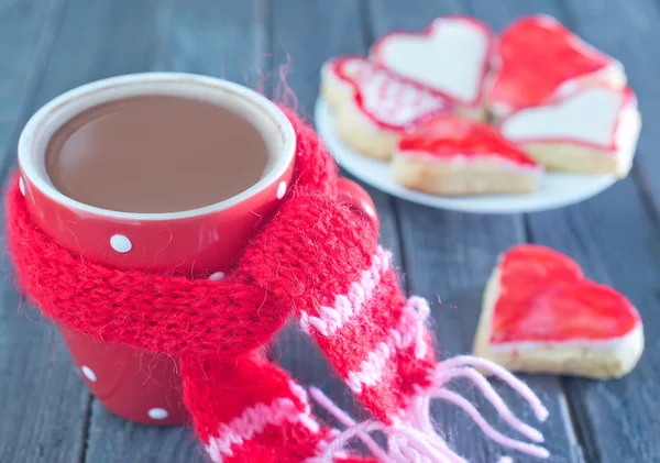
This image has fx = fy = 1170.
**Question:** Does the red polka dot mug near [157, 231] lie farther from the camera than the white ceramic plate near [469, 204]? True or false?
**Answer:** false

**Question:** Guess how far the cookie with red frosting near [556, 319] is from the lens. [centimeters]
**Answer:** 47.8

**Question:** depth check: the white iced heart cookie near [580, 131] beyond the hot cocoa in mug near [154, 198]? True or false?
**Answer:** true

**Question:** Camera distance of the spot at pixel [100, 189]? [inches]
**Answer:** 15.9

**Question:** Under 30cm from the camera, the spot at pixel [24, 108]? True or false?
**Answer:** false

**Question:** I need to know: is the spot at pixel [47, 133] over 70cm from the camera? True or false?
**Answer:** false

